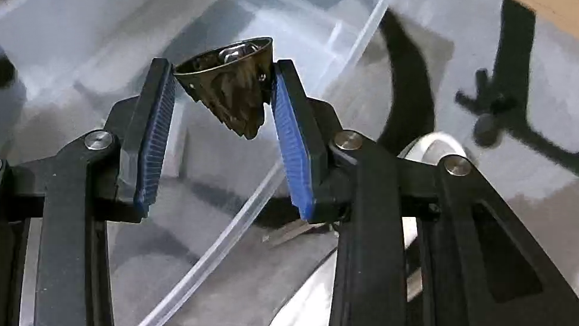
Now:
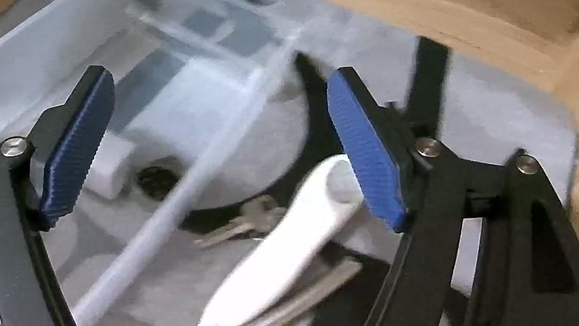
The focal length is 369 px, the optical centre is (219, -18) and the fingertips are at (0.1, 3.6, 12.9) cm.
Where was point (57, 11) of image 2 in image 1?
out of view
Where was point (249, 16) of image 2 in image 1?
out of view
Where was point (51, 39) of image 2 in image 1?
out of view
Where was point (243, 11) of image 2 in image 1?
out of view
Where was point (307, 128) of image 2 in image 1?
[391, 97]
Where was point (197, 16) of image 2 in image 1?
out of view
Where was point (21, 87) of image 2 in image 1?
[57, 46]
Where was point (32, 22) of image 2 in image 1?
out of view
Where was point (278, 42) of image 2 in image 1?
out of view
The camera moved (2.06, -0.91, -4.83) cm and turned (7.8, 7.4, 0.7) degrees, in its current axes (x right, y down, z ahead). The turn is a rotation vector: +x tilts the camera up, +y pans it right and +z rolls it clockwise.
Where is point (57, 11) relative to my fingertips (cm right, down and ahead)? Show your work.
Match in image 1: out of view, so can't triangulate
Depth ≈ 25.2 cm
Right of the camera ≈ -11.9 cm
Down from the camera ≈ 2.1 cm
Offset = (right, down, depth) − fingertips = (-11.9, 2.1, 25.2) − (0.1, 3.6, 12.9) = (-12.0, -1.5, 12.3) cm
Between the fingers? no
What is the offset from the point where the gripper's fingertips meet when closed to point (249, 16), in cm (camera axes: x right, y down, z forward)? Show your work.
Match in image 1: out of view, so can't triangulate
Depth ≈ 27.1 cm
Right of the camera = (x − centre x) × depth / focal length = (249 − 219) × 27.1 / 369 = 2.2 cm
Down from the camera = (y − centre y) × depth / focal length = (16 − (-18)) × 27.1 / 369 = 2.5 cm
Offset = (right, down, depth) − fingertips = (2.2, 2.5, 27.1) − (0.1, 3.6, 12.9) = (2.1, -1.1, 14.2) cm
Between the fingers? no
